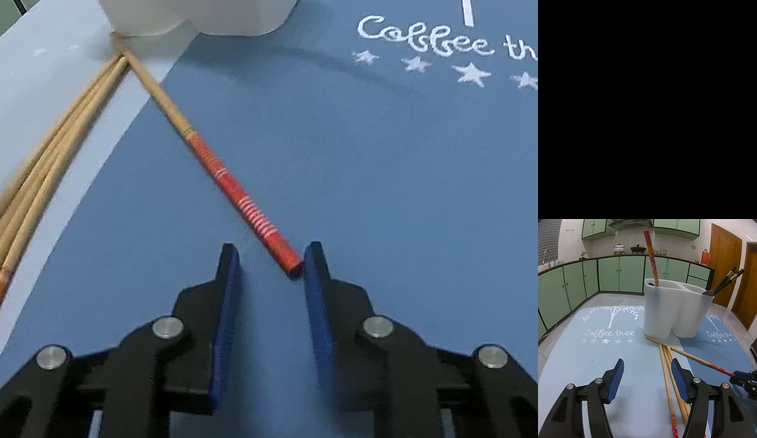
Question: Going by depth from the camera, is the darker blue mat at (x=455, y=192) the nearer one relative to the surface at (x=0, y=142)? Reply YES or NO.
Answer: YES

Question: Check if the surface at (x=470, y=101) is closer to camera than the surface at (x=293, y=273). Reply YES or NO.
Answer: NO

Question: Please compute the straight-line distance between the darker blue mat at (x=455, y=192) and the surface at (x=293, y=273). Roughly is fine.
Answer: approx. 7 cm

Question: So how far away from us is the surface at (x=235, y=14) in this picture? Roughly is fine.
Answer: approx. 20 cm

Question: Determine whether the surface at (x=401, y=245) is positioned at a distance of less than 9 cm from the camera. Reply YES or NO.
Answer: NO

